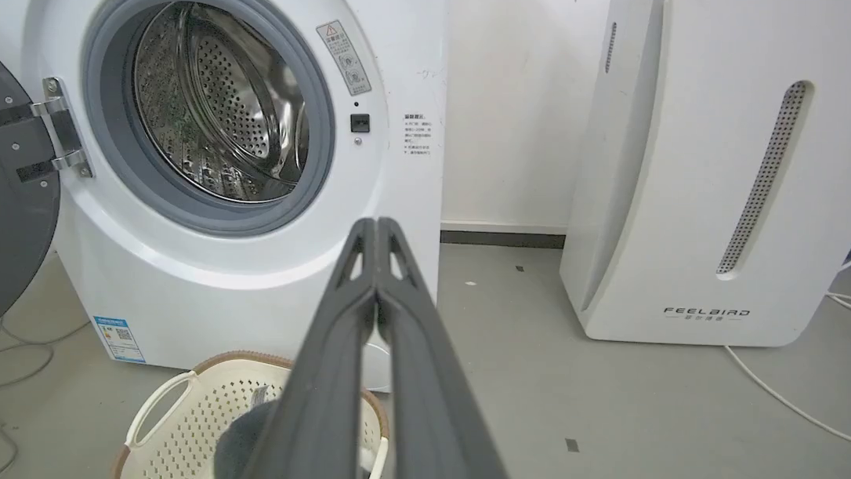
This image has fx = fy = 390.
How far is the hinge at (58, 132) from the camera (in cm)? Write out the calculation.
Real size: about 11.3 cm
Edges: (42, 84), (70, 167)
Apparent size = sqrt((70 - 42)^2 + (167 - 84)^2) = 88 px
Depth = focal length * real size / apparent size = 390 * 11.3 / 88 = 50.1 cm
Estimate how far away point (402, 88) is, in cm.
40.6
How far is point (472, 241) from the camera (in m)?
1.047
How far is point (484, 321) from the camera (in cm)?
81.5
